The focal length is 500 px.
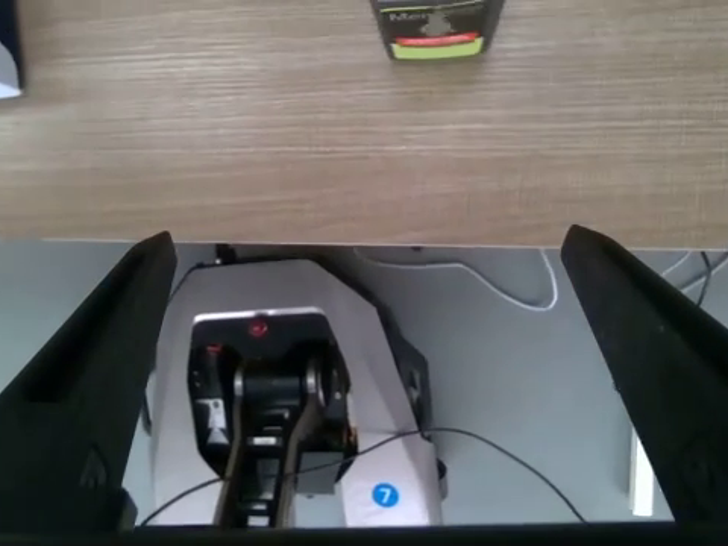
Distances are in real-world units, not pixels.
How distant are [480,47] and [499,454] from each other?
38.93 inches

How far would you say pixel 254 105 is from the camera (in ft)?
1.131

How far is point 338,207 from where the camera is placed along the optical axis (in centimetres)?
34.7

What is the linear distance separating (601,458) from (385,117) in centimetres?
101.4

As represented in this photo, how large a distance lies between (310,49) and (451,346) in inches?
33.93

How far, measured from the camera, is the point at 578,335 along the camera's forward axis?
42.12 inches

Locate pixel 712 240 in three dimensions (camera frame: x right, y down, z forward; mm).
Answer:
(215, -20, 321)

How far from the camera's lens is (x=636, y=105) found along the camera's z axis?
0.321m

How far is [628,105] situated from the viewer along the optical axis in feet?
1.054

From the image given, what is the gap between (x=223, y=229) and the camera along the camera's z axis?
35.8cm

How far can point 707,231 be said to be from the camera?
1.056ft

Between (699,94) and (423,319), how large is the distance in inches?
32.47

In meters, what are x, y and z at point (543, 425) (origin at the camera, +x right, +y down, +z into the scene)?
(0.383, 0.326, 1.090)

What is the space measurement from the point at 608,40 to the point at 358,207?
0.614 feet

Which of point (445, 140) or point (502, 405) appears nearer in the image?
point (445, 140)

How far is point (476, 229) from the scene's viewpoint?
33.8 cm

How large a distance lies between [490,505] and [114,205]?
1053 mm

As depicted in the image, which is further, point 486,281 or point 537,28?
point 486,281

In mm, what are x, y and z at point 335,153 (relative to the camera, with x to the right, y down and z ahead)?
(-20, -83, 344)

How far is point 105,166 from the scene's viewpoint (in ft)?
1.185

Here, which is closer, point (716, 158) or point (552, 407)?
point (716, 158)
